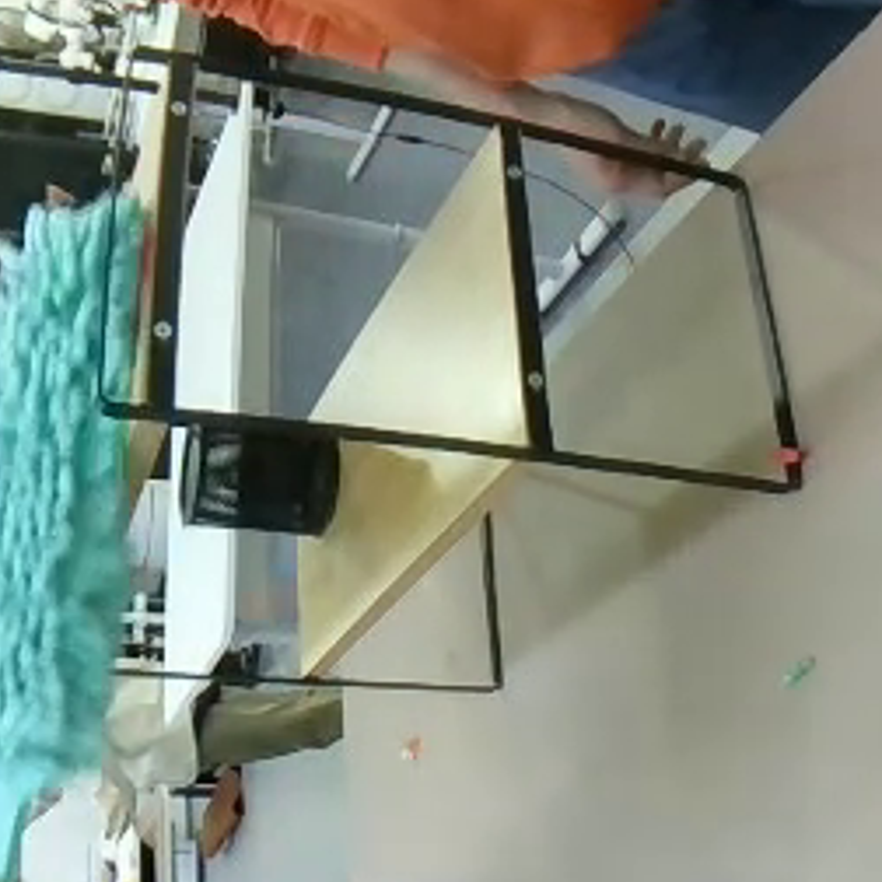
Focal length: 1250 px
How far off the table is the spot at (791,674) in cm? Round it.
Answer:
roughly 0 cm
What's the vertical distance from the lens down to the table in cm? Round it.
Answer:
roughly 41 cm
